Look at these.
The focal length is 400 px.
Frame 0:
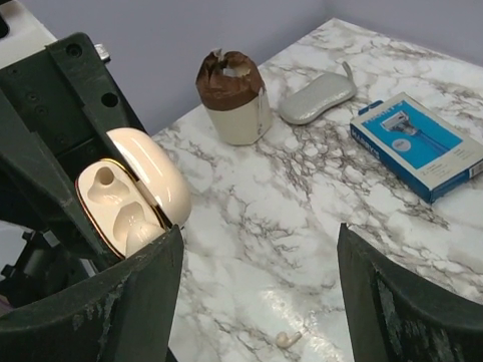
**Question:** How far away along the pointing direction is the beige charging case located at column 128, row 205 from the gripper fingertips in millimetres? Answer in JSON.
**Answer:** {"value_mm": 16}

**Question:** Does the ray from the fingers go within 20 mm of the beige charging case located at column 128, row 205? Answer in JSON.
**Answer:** {"value": false}

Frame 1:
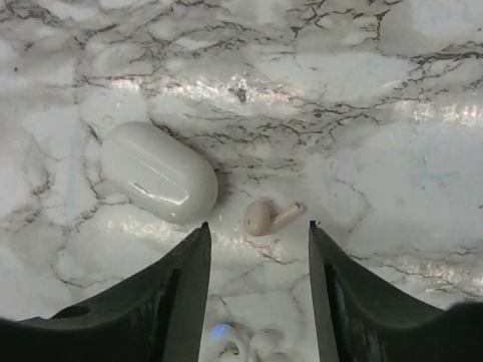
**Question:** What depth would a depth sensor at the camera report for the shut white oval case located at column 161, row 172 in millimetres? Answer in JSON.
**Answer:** {"value_mm": 198}

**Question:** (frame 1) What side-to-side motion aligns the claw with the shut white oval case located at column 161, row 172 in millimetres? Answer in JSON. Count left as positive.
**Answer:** {"left_mm": 51}

